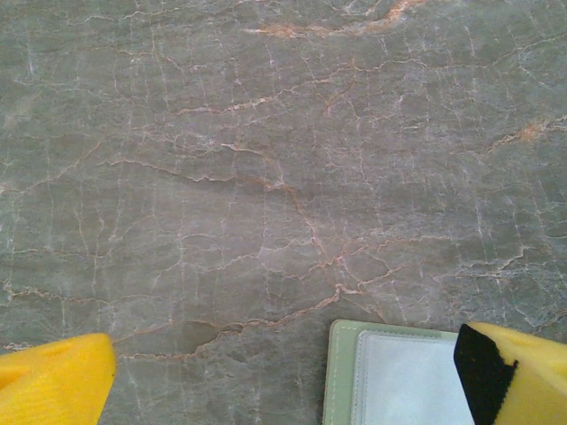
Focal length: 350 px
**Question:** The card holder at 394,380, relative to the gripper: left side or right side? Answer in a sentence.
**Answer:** In the photo, the card holder at 394,380 is found to the right of the gripper.

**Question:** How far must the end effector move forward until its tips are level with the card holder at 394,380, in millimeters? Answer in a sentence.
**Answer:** In the gripper's forward direction, the gap from the tips to the card holder at 394,380 measures 47mm.

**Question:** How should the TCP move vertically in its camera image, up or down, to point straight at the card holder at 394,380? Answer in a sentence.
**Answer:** In the camera picture, the vertical way to aim at the card holder at 394,380 is down.

